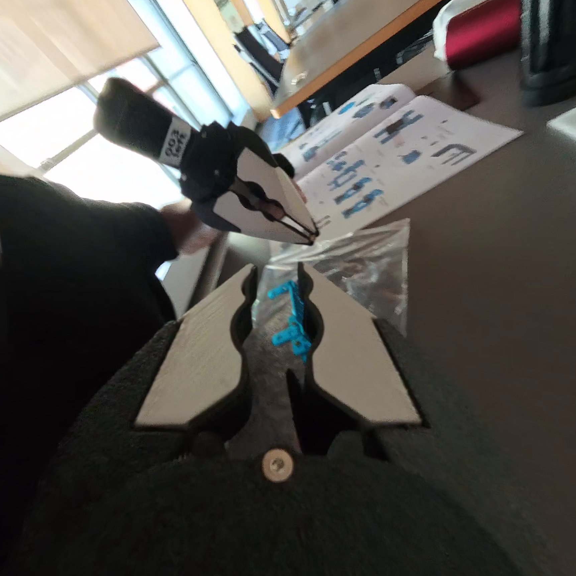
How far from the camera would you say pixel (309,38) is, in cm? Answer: approx. 154.2 centimetres
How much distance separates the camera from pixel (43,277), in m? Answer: approx. 0.267 metres
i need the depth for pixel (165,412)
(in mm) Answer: approx. 64 millimetres
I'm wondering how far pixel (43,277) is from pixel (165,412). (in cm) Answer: approx. 30.3 centimetres
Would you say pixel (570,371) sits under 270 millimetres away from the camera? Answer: yep
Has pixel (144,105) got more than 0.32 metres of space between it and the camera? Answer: nope
